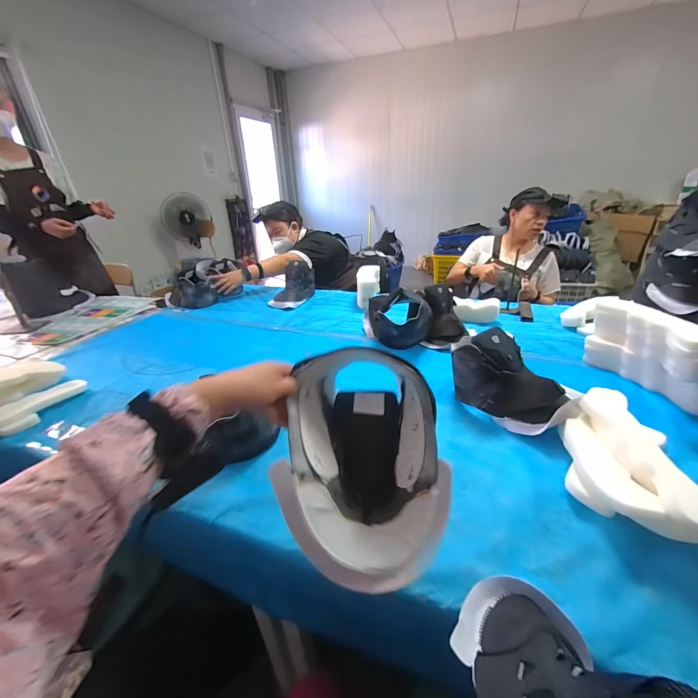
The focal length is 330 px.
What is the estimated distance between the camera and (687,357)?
2.218 feet

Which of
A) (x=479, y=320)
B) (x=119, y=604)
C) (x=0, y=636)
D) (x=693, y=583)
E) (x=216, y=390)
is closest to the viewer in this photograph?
(x=0, y=636)

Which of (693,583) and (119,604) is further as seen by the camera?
(119,604)

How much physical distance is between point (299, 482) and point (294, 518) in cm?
3.6

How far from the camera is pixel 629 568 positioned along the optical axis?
43.8cm

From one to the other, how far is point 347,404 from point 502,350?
40.9cm

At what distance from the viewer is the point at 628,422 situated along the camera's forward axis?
0.60 meters

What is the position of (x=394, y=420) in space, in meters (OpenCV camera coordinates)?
(0.065, 0.102, 0.473)

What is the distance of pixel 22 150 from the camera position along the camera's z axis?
1708mm

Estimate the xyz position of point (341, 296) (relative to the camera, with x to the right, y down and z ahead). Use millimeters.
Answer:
(-32, -241, 1522)

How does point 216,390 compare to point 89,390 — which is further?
point 89,390

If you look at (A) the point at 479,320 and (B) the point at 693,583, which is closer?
(B) the point at 693,583

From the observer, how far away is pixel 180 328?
4.241 feet

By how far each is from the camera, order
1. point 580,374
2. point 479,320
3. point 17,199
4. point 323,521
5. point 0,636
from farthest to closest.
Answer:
point 17,199 → point 479,320 → point 580,374 → point 323,521 → point 0,636

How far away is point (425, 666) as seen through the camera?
57.9 centimetres

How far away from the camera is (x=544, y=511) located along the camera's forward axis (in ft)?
1.71

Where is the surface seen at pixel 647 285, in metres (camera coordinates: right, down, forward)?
(0.781, -0.165, 0.867)

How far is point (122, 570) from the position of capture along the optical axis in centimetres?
74.0

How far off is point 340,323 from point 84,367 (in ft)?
2.80

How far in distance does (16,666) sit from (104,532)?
7.3cm

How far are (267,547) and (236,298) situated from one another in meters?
1.28

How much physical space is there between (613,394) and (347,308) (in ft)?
3.10

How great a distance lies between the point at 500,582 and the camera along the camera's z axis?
1.313ft
